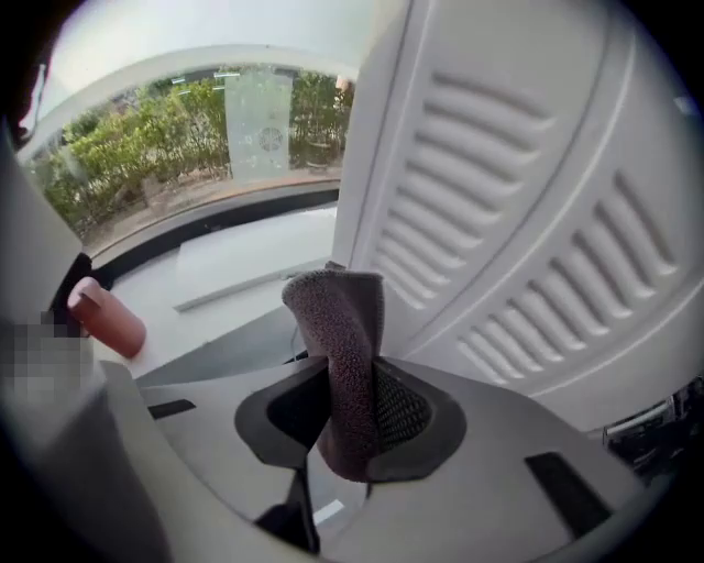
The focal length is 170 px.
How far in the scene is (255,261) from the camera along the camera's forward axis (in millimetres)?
316

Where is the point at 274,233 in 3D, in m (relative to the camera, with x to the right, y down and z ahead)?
(-0.194, -0.108, 0.381)

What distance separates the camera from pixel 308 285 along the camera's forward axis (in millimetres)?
93

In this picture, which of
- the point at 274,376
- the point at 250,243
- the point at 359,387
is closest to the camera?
the point at 274,376

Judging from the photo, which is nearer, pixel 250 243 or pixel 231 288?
pixel 231 288

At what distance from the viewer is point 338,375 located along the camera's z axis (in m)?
0.089

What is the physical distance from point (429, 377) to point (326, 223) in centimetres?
44.0

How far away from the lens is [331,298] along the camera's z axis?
94mm

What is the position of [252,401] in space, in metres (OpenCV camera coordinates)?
(-0.040, 0.049, 0.051)

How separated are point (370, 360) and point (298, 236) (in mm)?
359

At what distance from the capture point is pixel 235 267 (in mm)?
294

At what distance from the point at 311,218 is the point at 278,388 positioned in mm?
457

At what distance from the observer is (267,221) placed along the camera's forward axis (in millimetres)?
410

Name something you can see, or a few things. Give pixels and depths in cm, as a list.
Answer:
- folded dark grey cloth (337,319): 9.3 cm

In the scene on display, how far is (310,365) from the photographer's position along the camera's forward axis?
0.273 feet

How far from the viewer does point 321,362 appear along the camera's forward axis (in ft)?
0.289

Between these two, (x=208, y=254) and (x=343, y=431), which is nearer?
(x=343, y=431)

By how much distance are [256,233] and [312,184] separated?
28.0cm
